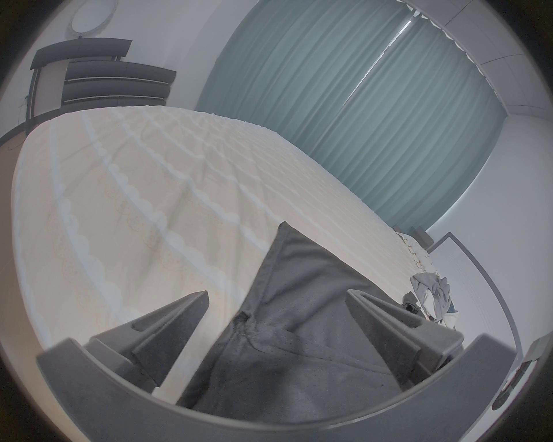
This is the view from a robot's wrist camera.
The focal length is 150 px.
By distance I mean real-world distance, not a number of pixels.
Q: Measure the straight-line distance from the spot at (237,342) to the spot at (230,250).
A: 9.4 centimeters.
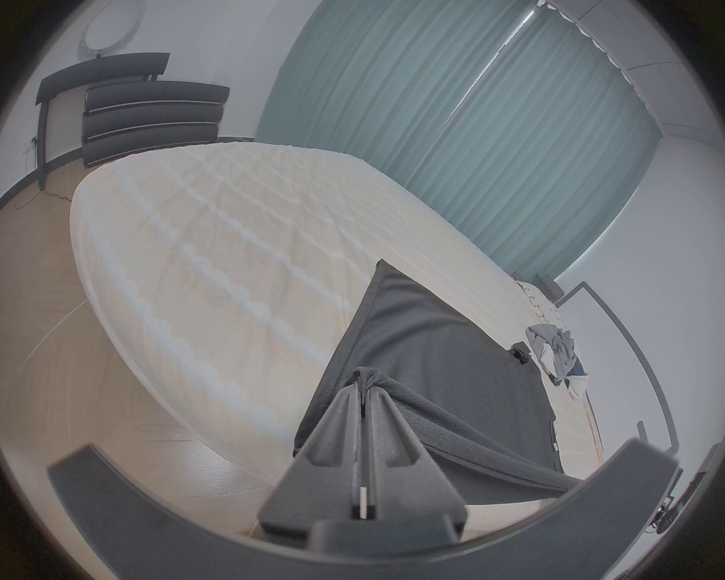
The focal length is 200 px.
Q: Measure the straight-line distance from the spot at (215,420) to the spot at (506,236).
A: 192.0 centimeters.
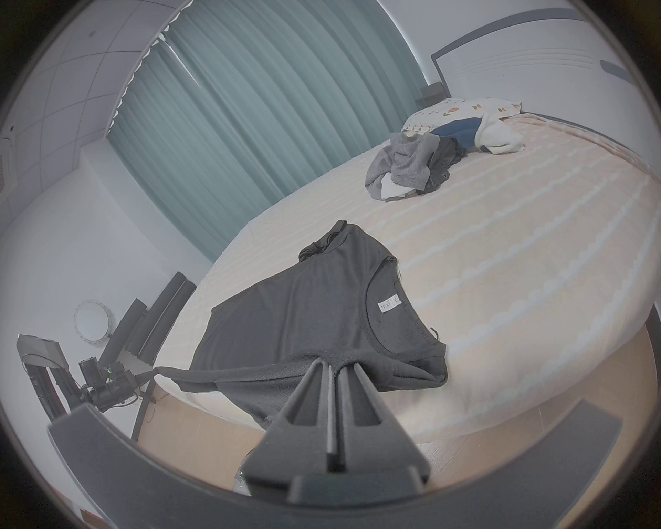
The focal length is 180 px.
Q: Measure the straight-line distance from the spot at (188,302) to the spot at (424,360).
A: 120.8 centimeters.
